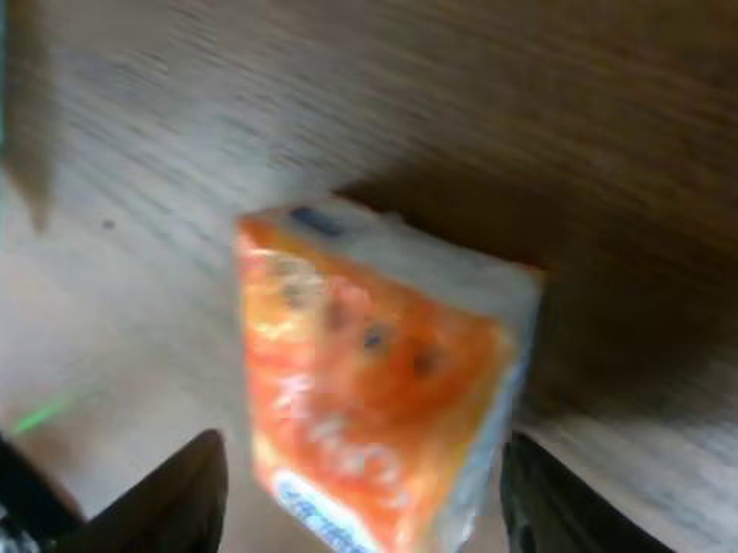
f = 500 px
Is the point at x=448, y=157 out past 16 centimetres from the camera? No.
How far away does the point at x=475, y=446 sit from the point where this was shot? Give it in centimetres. 7.8 centimetres.
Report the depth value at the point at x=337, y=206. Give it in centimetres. 9.7 centimetres.
